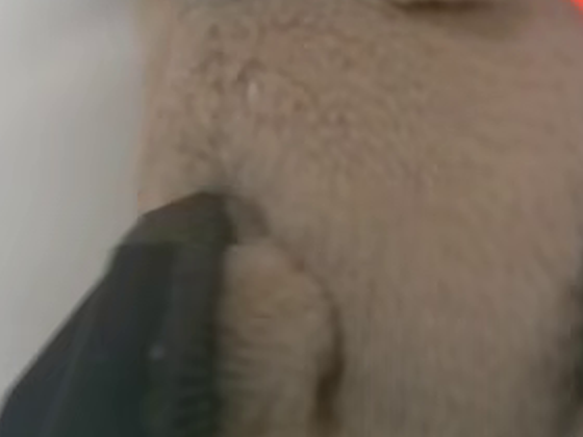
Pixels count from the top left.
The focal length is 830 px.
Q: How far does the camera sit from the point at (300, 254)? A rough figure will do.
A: Looks like 0.09 metres.
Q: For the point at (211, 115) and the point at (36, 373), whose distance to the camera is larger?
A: The point at (211, 115) sits farther back.
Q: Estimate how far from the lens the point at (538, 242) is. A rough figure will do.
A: Depth: 0.08 metres.
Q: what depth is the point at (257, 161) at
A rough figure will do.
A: About 0.09 metres from the camera.
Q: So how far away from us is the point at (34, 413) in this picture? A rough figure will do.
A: 0.07 metres from the camera.
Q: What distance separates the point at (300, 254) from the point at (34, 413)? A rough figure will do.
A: Roughly 0.03 metres.
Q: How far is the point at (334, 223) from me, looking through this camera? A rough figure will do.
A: 0.08 metres.
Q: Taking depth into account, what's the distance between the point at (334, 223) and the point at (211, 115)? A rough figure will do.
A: I get 0.02 metres.
